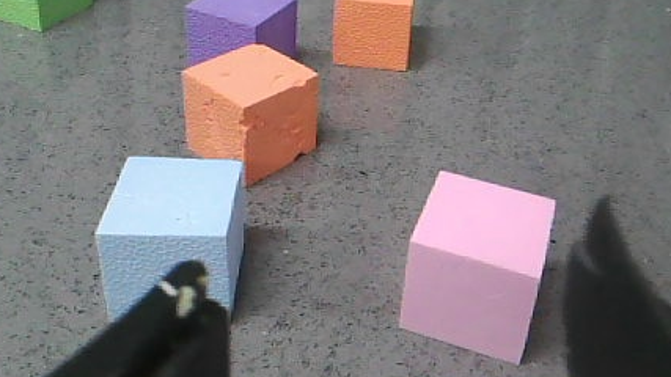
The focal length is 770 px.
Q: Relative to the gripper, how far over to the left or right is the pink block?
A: 47 millimetres right
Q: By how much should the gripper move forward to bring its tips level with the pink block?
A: 226 millimetres
